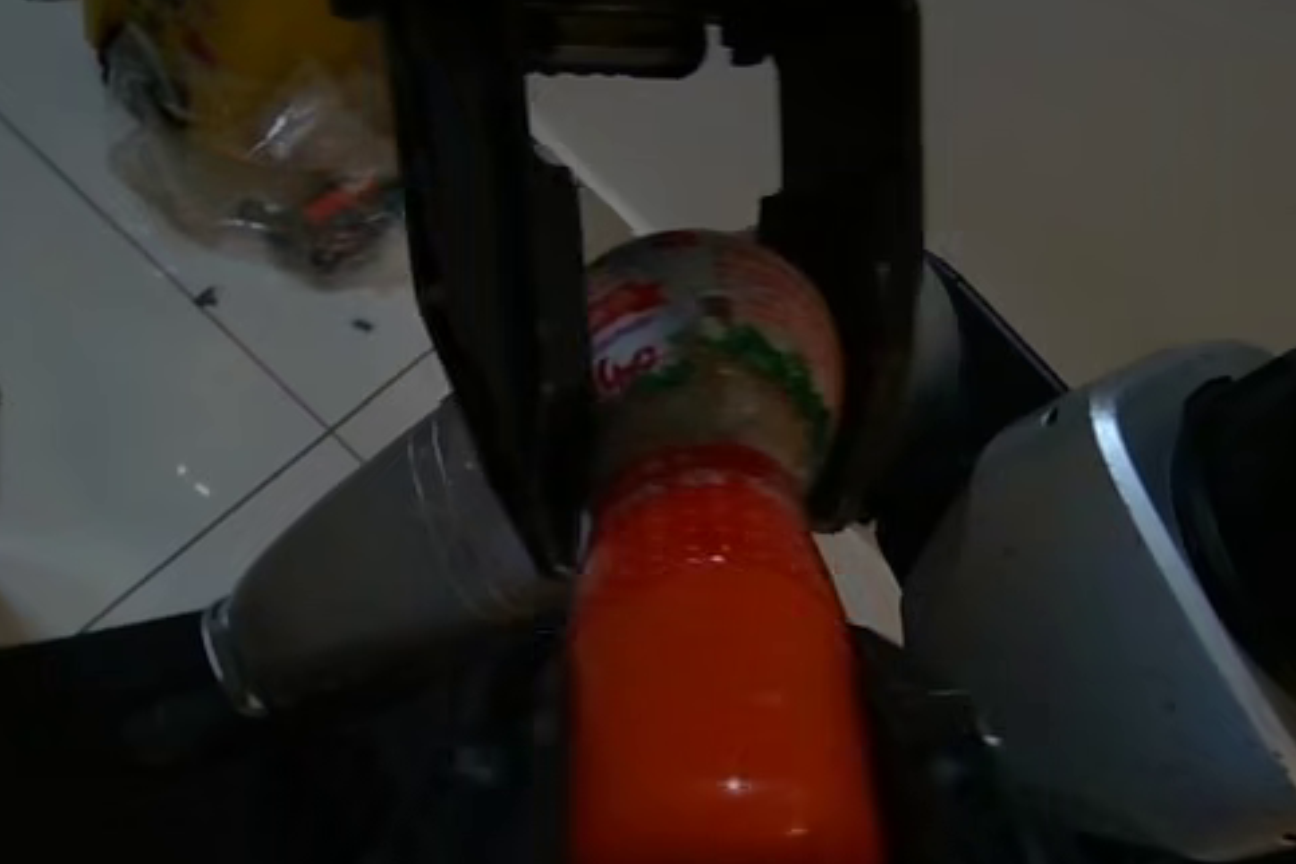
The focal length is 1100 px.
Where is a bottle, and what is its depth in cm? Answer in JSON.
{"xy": [723, 814], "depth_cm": 7.9}
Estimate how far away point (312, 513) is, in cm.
40.3
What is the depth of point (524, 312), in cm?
13.1
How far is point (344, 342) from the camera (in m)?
0.967
